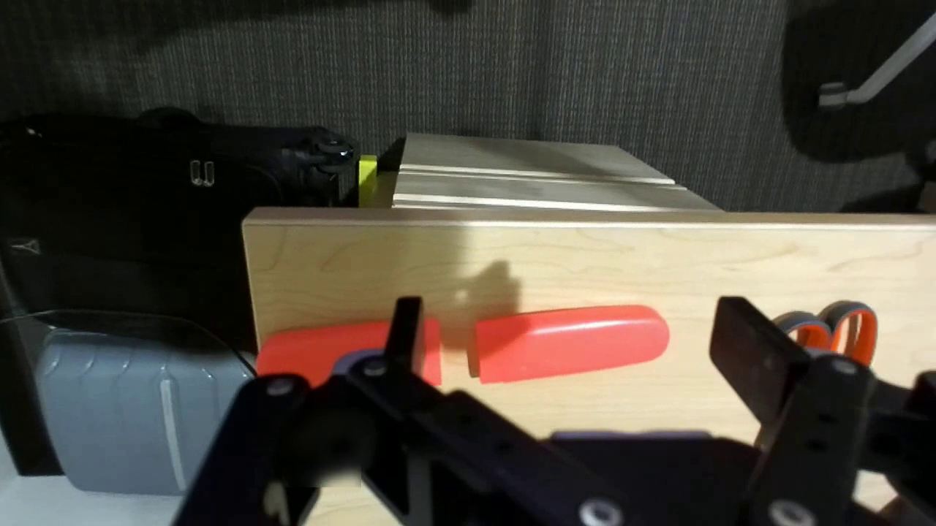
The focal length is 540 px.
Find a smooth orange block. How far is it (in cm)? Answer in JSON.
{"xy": [547, 344], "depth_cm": 31.5}
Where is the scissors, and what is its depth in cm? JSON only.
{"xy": [843, 326], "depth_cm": 34.4}
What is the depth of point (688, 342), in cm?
34.6
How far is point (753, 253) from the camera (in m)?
0.324
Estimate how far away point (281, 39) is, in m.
0.986
